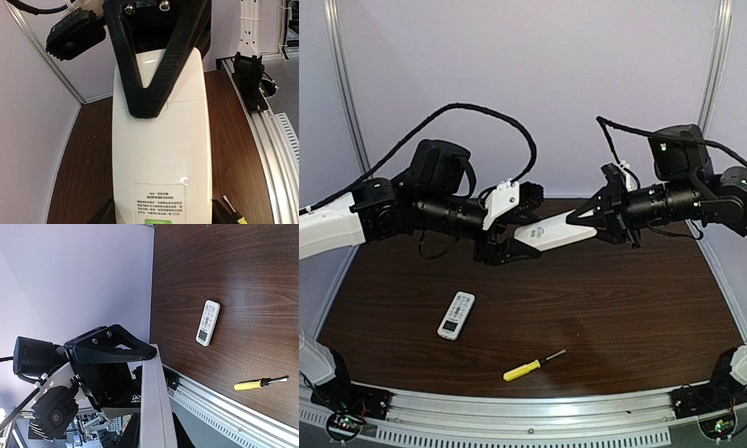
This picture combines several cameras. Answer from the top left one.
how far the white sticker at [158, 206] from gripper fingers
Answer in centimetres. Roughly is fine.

Close to 2 centimetres.

